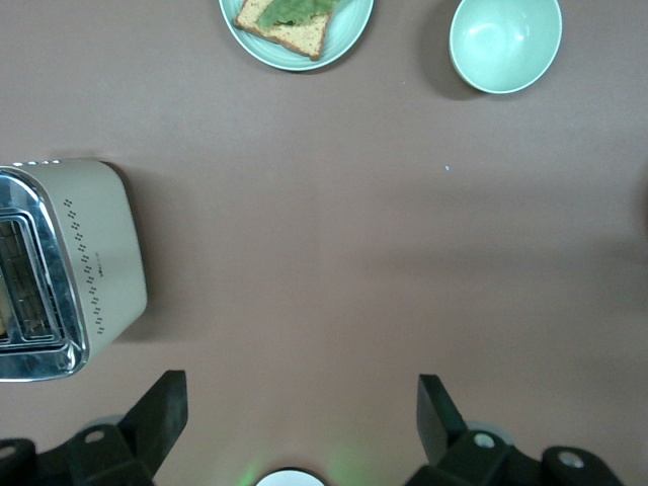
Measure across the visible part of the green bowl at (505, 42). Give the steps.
True span: about 13.2 cm
Opposite edges: (450, 47), (559, 47)
Span in the image = 559 - 450 = 109 px
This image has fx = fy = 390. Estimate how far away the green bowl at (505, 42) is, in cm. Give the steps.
Depth = focal length * true span / span in the image = 390 * 13.2 / 109 = 47.2 cm
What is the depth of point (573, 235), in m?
0.59
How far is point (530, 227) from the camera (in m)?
0.59
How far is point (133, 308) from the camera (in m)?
0.56
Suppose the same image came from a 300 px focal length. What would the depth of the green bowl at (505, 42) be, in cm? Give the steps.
Depth = focal length * true span / span in the image = 300 * 13.2 / 109 = 36.3 cm
